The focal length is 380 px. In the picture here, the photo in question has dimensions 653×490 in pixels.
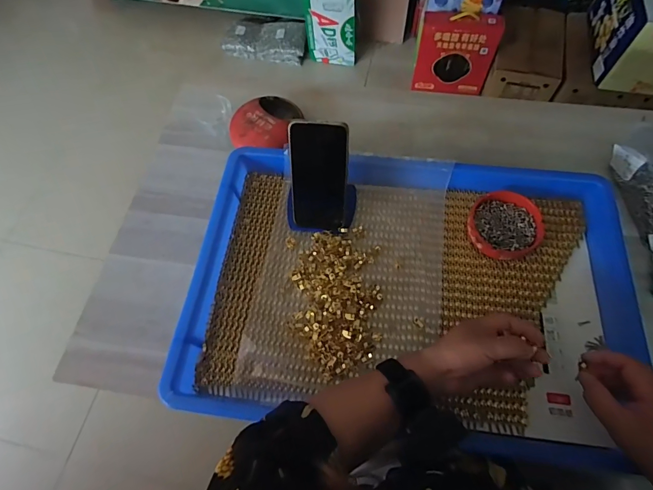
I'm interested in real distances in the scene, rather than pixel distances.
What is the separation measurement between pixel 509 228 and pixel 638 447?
0.932 ft

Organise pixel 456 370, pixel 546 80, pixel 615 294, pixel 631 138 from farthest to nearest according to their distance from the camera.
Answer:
pixel 546 80
pixel 631 138
pixel 615 294
pixel 456 370

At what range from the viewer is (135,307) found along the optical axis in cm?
56.4

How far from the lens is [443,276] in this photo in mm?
530

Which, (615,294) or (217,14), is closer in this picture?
(615,294)

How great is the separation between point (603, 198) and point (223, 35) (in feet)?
6.04

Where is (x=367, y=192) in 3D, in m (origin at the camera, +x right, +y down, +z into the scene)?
(0.066, -0.082, 0.594)

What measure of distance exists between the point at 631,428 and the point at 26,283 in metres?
1.72

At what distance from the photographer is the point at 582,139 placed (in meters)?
0.62

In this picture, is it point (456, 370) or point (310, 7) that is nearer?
point (456, 370)

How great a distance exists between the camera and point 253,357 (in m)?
0.49

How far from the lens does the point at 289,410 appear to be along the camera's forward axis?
366 mm

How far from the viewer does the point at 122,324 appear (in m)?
0.56

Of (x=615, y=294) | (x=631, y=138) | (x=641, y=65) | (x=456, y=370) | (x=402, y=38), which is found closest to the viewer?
(x=456, y=370)

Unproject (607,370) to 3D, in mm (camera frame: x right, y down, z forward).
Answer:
(296, 132, 392)

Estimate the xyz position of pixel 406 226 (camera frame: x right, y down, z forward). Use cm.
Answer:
(12.0, -2.7, 56.4)

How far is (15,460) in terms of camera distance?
1.18 metres

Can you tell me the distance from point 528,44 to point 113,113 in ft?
6.20

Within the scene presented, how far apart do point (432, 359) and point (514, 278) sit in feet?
0.69

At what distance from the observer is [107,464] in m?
1.18

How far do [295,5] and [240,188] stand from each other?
59.63 inches

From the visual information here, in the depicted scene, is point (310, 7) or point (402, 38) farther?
point (402, 38)

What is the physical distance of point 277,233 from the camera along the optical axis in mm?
572
